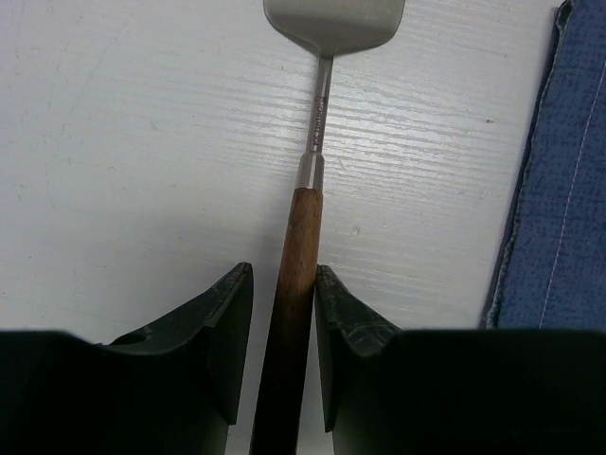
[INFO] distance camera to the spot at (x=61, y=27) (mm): 156
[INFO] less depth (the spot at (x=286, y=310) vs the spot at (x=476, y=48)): spot at (x=286, y=310)
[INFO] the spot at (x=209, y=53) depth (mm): 157
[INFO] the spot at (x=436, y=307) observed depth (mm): 167
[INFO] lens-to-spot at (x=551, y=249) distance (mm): 160
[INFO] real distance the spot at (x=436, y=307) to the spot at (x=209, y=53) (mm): 149
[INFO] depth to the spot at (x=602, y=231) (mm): 160
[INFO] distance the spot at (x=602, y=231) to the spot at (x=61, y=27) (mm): 249
